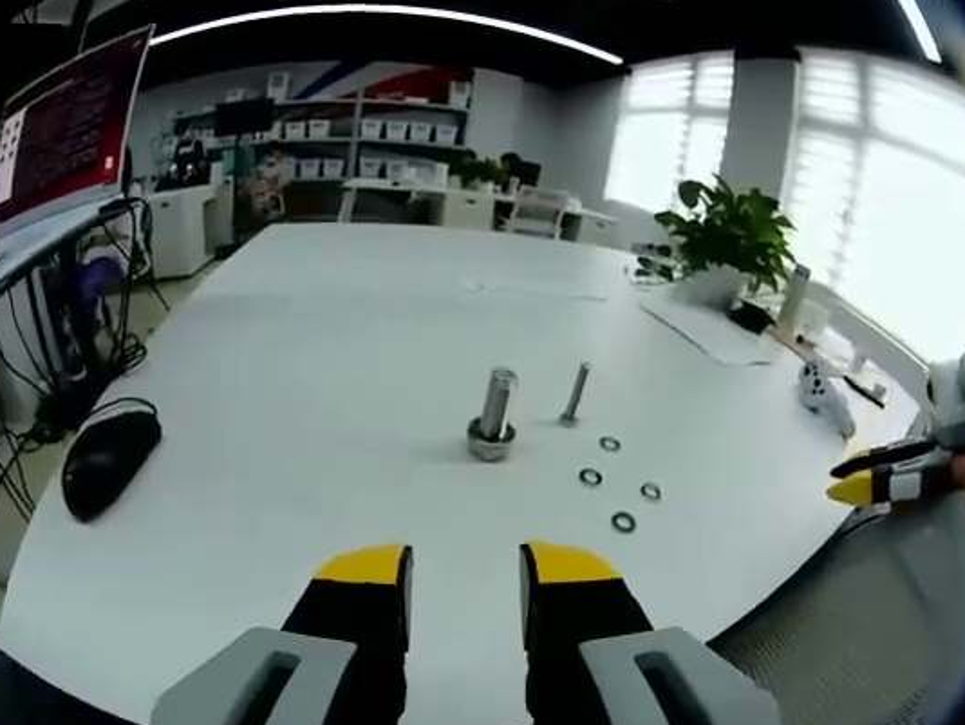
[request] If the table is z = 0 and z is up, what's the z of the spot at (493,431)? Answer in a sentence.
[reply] Measured up from the table, the spot at (493,431) is at 2.3 centimetres.
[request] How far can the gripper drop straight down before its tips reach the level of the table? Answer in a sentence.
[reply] The fingertips are 9.3 centimetres off the table.
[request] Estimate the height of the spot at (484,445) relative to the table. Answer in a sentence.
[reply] Measured up from the table, the spot at (484,445) is at 1.5 centimetres.
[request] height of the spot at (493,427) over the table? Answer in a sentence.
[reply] Measured up from the table, the spot at (493,427) is at 2.7 centimetres.
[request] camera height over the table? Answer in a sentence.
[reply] The lens's height over the table is 20.1 centimetres.
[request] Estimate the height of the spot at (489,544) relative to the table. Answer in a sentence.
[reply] The spot at (489,544) is 0.0 centimetres above the table.
